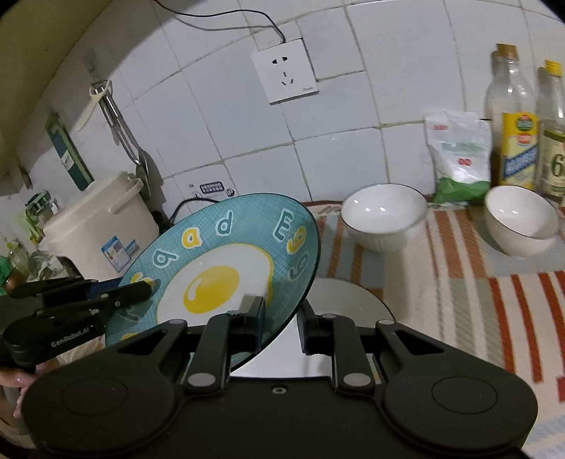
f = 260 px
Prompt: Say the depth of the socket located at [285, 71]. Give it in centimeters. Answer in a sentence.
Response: Seen from the camera, the socket located at [285, 71] lies at a depth of 34.1 cm.

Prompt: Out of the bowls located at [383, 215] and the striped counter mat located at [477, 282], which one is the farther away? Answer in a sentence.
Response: In terms of distance to the camera, between the bowls located at [383, 215] and the striped counter mat located at [477, 282] the larger belongs to the bowls.

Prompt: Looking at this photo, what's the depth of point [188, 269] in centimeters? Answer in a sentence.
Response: From the lens, point [188, 269] is about 22.6 cm away.

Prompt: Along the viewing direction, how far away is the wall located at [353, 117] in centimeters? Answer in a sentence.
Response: From where the picture was taken, the wall located at [353, 117] is about 36.8 cm away.

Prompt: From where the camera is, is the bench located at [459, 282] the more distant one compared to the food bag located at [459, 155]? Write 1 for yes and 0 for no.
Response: 0

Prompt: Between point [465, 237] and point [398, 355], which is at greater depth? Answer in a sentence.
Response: Measured from the camera, the farther of point [465, 237] and point [398, 355] is point [465, 237].

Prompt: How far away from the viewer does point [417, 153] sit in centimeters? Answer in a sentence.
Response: The distance from the camera to point [417, 153] comes out to 37.1 cm.

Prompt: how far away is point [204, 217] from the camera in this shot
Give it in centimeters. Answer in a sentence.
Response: The depth of point [204, 217] is 24.7 cm.

